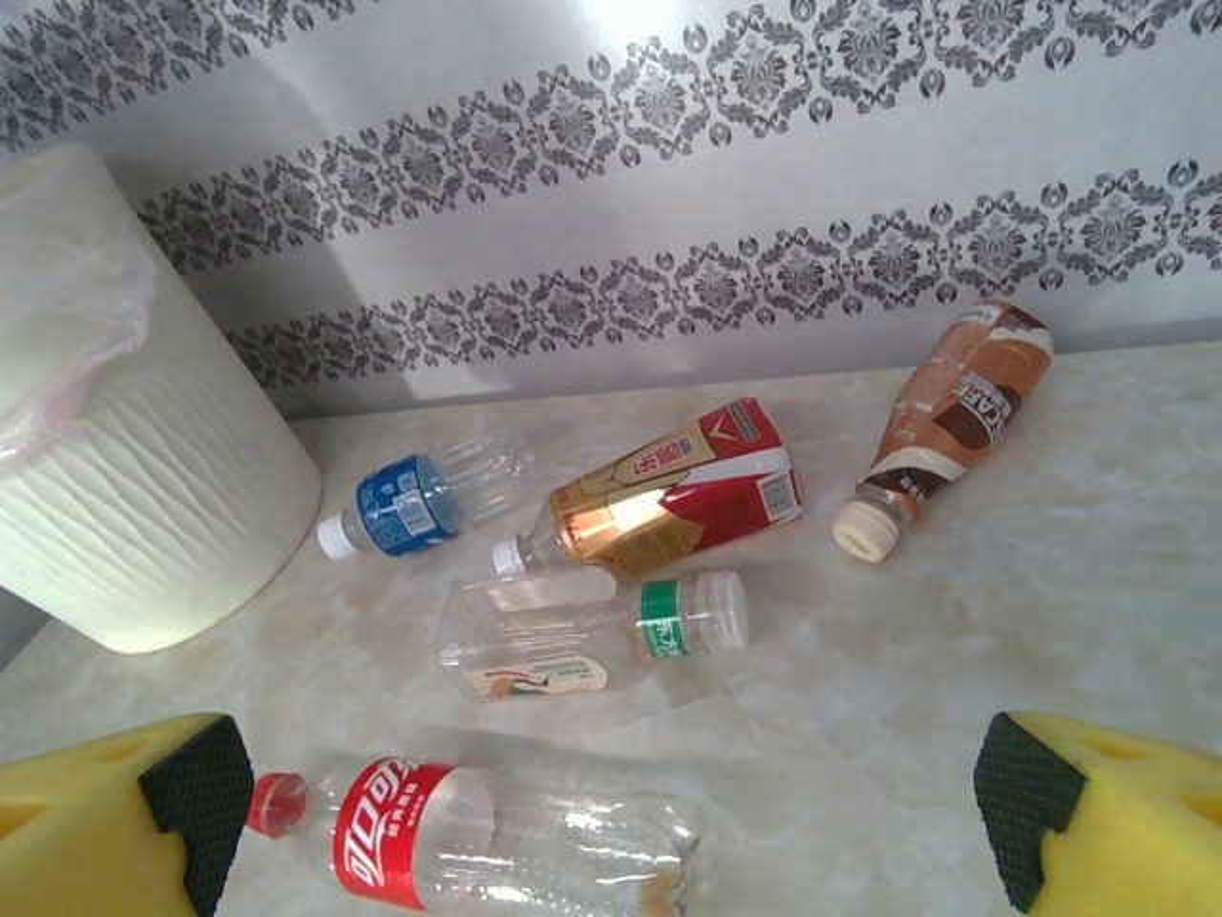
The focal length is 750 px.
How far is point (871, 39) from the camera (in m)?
0.393
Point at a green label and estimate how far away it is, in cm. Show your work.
Pixel: (659, 597)
Endpoints: (655, 583), (667, 656)
Span in the image = √((667 - 655)² + (656 - 583)²) = 74 px
Actual span ≈ 3.7 cm
Distance from the camera = focal length · actual span / span in the image = 750 · 3.7 / 74 = 37.5 cm
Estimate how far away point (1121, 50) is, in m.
0.367
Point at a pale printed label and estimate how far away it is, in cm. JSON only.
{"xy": [569, 673], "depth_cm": 38.8}
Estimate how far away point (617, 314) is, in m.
0.571
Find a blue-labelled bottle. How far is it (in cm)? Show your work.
Pixel: (443, 491)
Endpoints: (323, 546), (526, 452)
Span in the image = √((526 - 323)² + (546 - 452)²) = 224 px
Actual span ≈ 16.4 cm
Distance from the camera = focal length · actual span / span in the image = 750 · 16.4 / 224 = 54.9 cm
